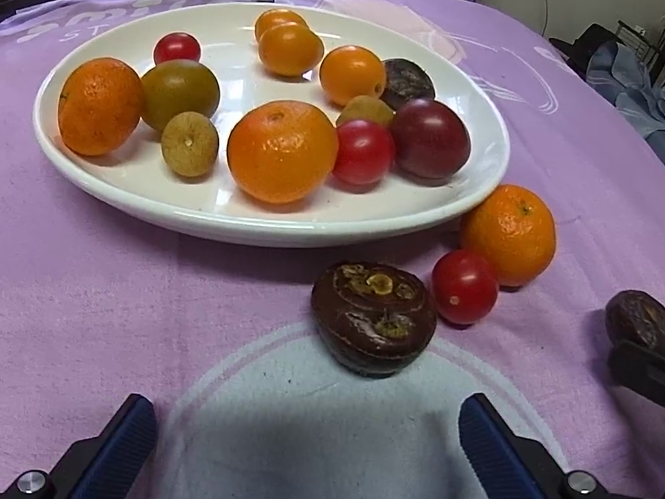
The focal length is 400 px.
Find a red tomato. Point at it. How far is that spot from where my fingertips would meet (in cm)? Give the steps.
Where the fingertips would meet: pixel (305, 396), depth ≈ 13.1 cm
Red tomato: pixel (464, 287), depth ≈ 13.6 cm
Ahead = object depth - fingertip depth = 13.6 - 13.1 = 0.5 cm
Right of the fingertips ≈ 5.7 cm
Down from the fingertips ≈ -3.6 cm
Distance = sqrt(ahead^2 + right^2 + down^2) = sqrt(0.5^2 + 5.7^2 + (-3.6)^2) = 6.8 cm
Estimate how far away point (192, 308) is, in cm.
13.8
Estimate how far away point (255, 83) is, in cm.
22.4
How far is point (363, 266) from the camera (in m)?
0.14
